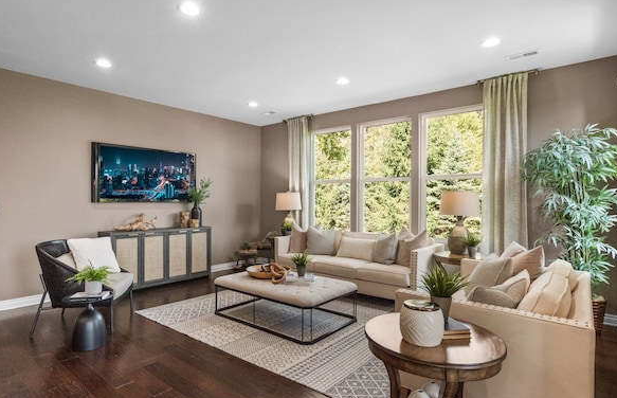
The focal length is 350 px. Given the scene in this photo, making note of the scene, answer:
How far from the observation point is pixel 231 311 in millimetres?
3849

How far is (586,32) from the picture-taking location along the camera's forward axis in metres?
3.19

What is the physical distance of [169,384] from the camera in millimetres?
2323

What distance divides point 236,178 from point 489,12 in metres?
4.77

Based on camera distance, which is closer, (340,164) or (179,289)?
(179,289)

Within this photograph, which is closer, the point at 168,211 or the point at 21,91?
the point at 21,91

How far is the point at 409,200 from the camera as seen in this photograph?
5166mm

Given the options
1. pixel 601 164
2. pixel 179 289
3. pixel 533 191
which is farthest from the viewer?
pixel 179 289

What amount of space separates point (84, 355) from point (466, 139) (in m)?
4.82

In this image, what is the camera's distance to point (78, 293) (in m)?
2.97

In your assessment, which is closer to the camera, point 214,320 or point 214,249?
point 214,320

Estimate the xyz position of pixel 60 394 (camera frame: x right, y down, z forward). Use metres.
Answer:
(-1.59, 1.25, 2.18)

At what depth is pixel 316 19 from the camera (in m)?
2.91

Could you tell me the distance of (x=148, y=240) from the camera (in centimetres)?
483

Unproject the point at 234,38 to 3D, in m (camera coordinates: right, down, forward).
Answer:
(-0.68, -1.47, 3.23)

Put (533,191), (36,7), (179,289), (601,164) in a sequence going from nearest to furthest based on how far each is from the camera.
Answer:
(36,7) < (601,164) < (533,191) < (179,289)

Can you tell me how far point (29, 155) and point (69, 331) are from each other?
228cm

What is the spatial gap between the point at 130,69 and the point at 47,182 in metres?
1.79

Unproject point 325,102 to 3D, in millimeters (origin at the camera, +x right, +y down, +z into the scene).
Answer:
(257, -1487, 5413)

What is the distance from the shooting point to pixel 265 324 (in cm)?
347

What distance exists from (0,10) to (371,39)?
3.06 meters

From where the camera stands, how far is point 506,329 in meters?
1.84

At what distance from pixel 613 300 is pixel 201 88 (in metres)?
5.28
